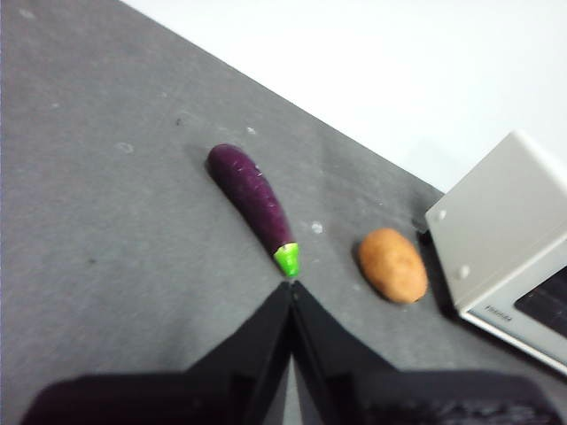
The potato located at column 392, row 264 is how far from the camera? 17 inches
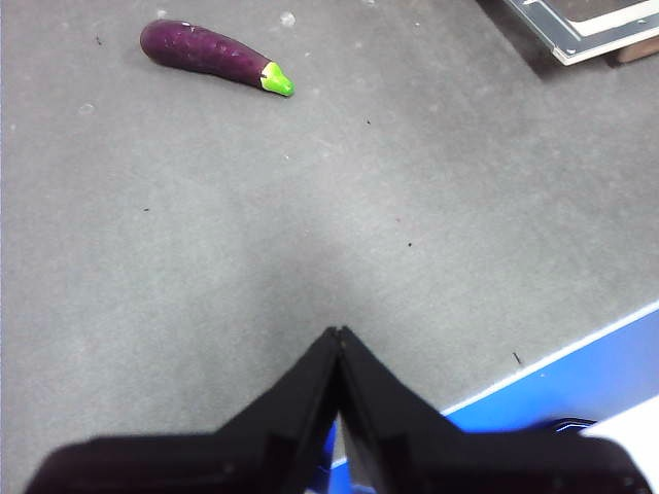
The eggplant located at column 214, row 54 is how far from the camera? 18 inches
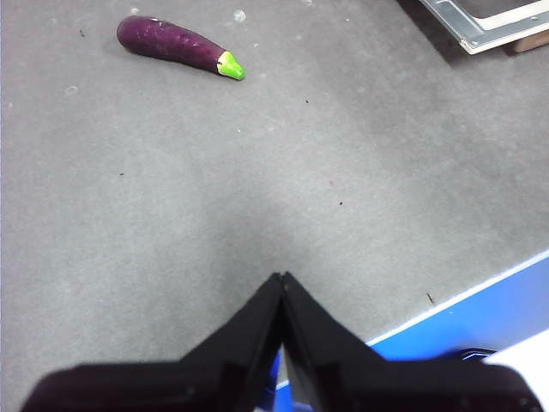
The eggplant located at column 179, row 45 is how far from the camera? 18 inches
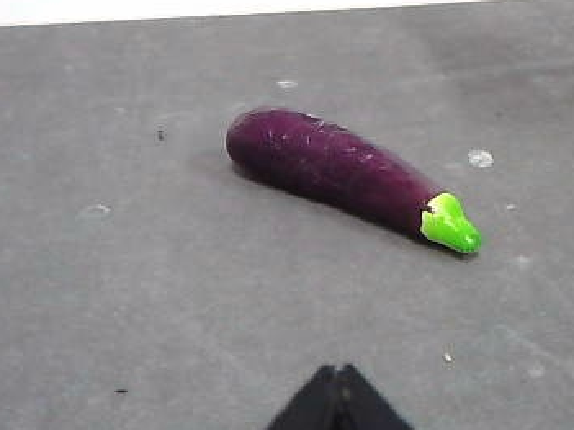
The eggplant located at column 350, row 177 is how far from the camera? 15 inches
